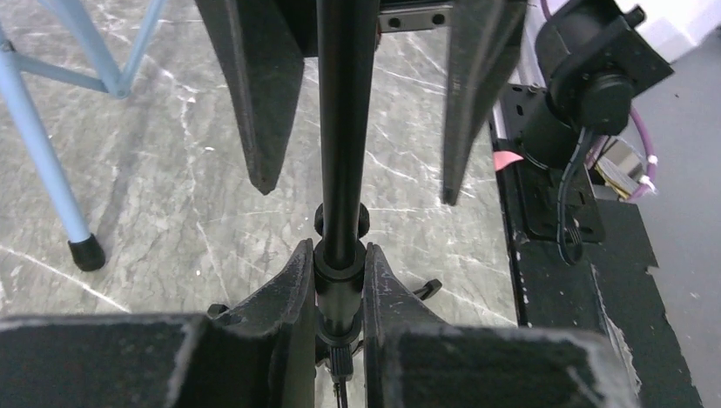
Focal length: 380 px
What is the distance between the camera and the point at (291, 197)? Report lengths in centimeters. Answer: About 33.9 cm
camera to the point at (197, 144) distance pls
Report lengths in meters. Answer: About 0.365 m
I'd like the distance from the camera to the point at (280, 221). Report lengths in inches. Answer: About 12.8 in
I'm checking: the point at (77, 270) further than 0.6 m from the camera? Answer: No
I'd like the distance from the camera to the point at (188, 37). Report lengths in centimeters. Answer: About 45.8 cm
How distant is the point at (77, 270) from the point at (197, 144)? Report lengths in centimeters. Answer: About 14.7 cm
